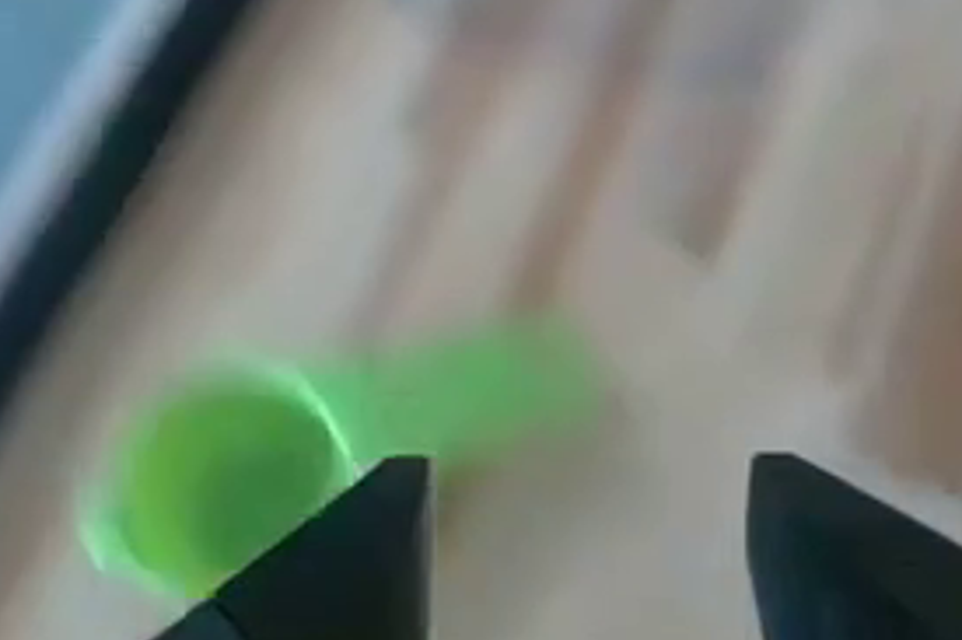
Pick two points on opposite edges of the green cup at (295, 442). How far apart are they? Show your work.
Actual size ≈ 14.5 cm
Endpoints: (84, 542), (547, 325)
Size in pixels = √((547 − 84)² + (542 − 325)²) = 511 px
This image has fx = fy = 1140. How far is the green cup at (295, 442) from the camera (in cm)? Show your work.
Depth = focal length × actual size / size in pixels = 1140 × 14.5 / 511 = 32.3 cm
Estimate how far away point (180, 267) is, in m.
0.366
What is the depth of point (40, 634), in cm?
32.4
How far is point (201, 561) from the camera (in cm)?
29.9
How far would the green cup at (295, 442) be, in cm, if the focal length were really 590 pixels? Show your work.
Depth = focal length × actual size / size in pixels = 590 × 14.5 / 511 = 16.7 cm
